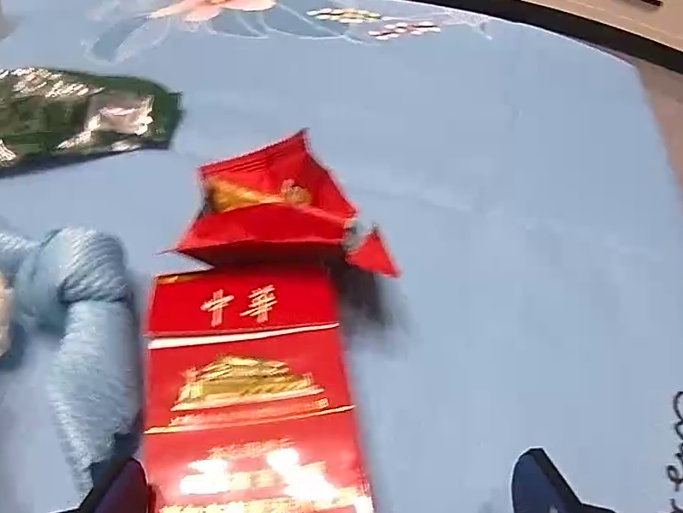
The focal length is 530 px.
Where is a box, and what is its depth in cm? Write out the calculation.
Location: (252, 424)
Edges: (144, 429), (354, 411)
Size in the image = √((354 − 144)² + (429 − 411)²) = 211 px
True size ≈ 5.4 cm
Depth = focal length × true size / size in the image = 530 × 5.4 / 211 = 13.6 cm
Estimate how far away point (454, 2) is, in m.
1.48
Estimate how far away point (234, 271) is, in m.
0.16
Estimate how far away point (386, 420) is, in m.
0.15
